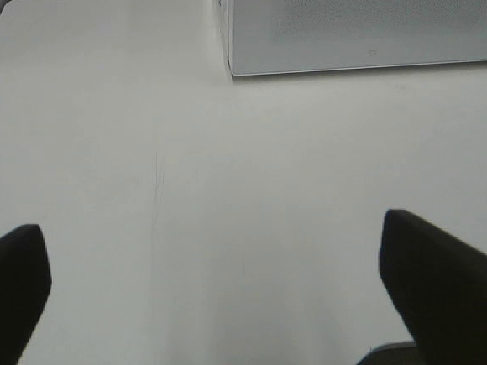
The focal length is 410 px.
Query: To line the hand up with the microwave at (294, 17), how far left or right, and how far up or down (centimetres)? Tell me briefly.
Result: Move 9.3 cm right and 4.1 cm up.
